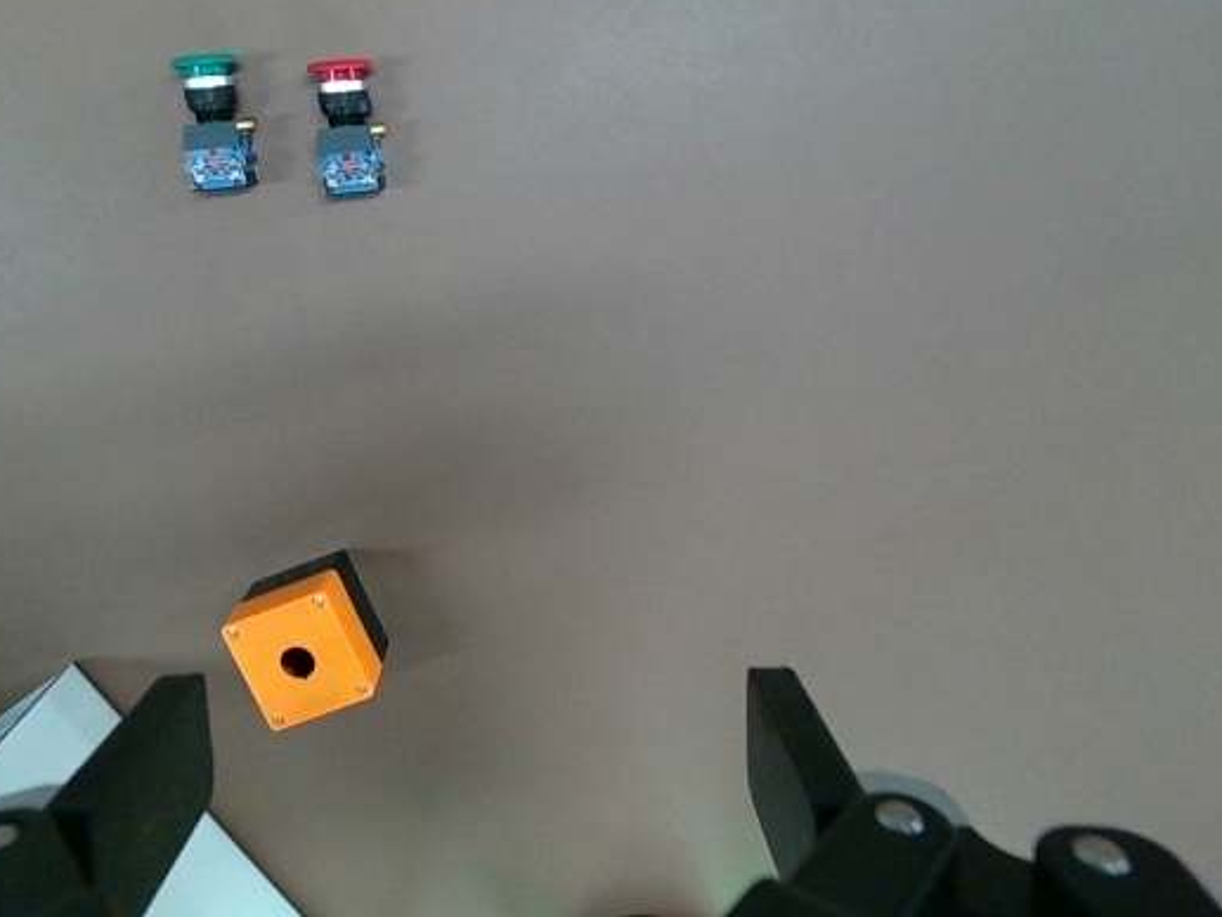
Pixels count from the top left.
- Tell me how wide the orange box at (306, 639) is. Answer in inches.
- around 3.6 in
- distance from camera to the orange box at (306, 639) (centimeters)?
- around 57.0 cm
